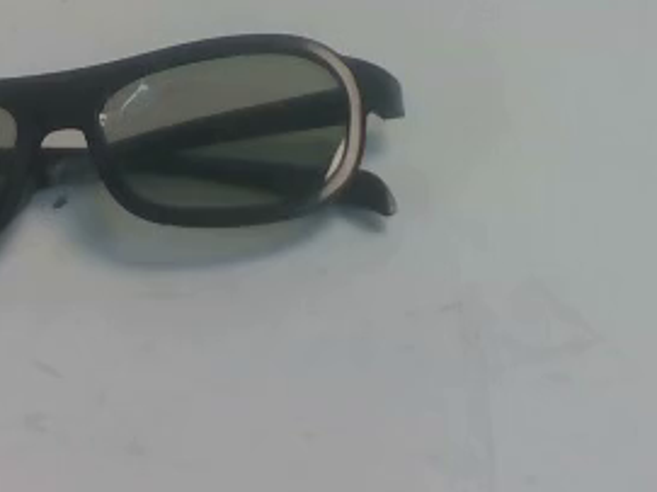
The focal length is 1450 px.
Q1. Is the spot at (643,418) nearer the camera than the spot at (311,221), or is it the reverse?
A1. the spot at (643,418)

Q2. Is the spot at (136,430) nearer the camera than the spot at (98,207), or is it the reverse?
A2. the spot at (136,430)

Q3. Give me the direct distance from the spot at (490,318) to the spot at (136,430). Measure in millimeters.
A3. roughly 76 millimetres

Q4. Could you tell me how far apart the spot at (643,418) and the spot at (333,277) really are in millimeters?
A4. roughly 73 millimetres

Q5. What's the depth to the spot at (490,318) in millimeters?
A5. roughly 304 millimetres

